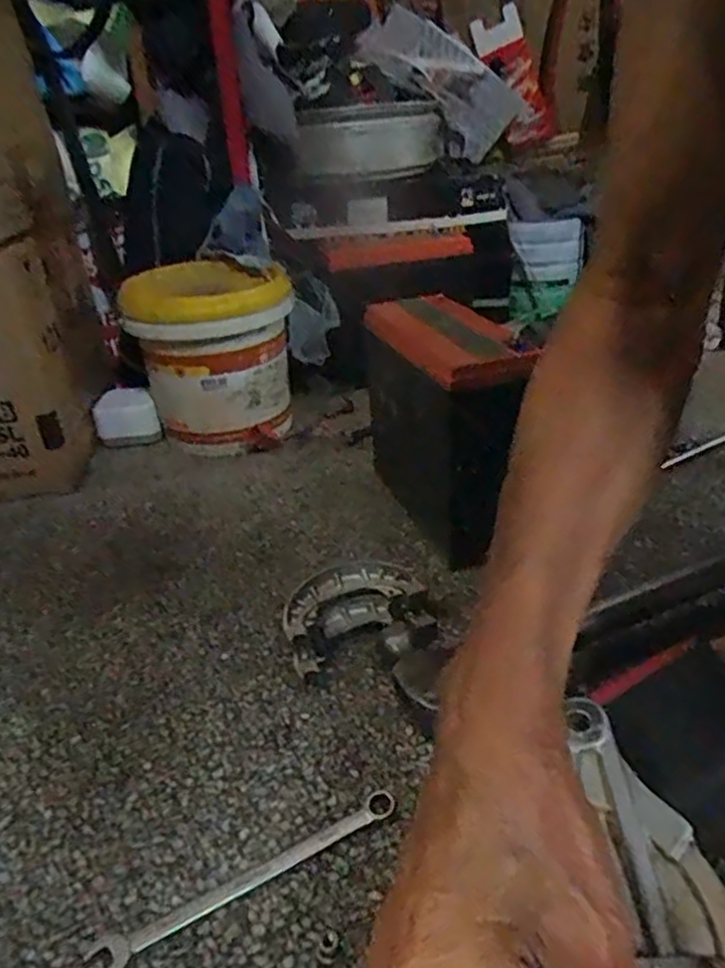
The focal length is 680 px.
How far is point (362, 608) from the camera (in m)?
0.45
